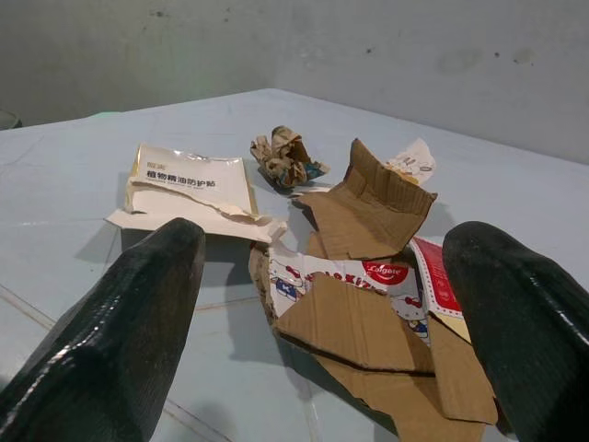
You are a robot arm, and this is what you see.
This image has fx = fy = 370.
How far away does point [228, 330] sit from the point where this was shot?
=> 21.6 cm from the camera.
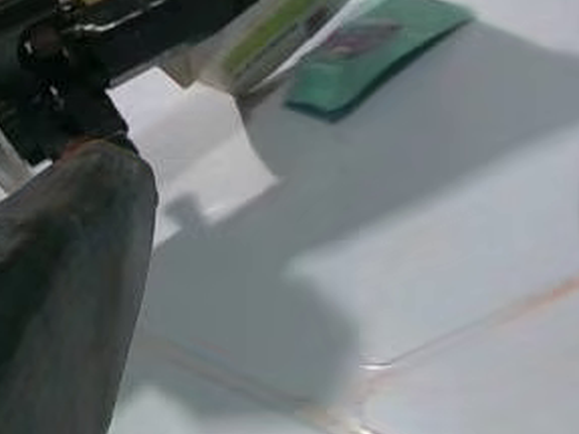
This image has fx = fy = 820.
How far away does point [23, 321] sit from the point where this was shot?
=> 6.7 cm from the camera.
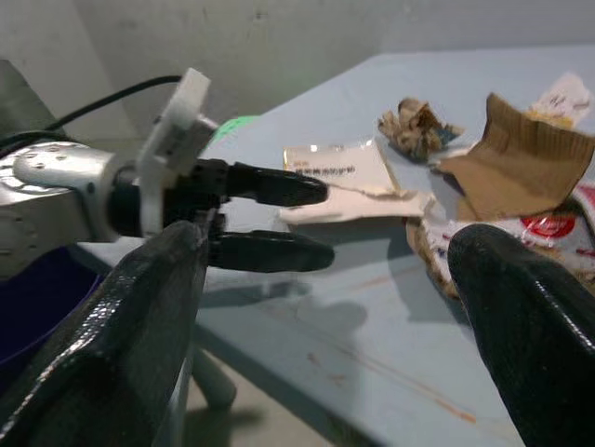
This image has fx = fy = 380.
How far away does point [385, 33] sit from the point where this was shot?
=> 86.3 cm from the camera.
